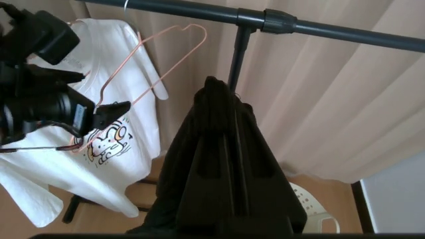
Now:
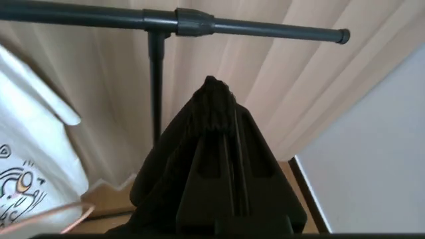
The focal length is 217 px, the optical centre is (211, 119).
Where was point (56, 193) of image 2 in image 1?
[137, 149]
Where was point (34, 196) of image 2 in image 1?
[123, 145]
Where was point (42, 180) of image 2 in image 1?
[130, 136]
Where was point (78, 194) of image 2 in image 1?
[150, 157]
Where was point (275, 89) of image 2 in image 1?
[353, 101]
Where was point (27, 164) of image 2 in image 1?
[125, 121]
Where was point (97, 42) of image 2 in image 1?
[193, 33]
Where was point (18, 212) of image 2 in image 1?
[111, 153]
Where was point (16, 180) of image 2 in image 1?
[116, 130]
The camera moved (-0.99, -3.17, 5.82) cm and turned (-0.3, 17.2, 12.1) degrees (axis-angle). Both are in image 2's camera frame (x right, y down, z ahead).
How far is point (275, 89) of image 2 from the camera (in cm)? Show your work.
In image 1: (353, 101)
Lens distortion: small
With the camera's turn undone = (353, 101) rotated by (0.3, -17.2, -12.1) degrees = (268, 83)
Disparity in x = 268 - 275 = -7 px, too small to triangulate
Depth by eye ≈ 84.8 cm
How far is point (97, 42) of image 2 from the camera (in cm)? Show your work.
In image 1: (193, 33)
Lens distortion: small
With the camera's turn undone = (193, 33) rotated by (0.3, -17.2, -12.1) degrees = (104, 38)
Disparity in x = 104 - 97 = 7 px, too small to triangulate
Depth by eye ≈ 53.8 cm
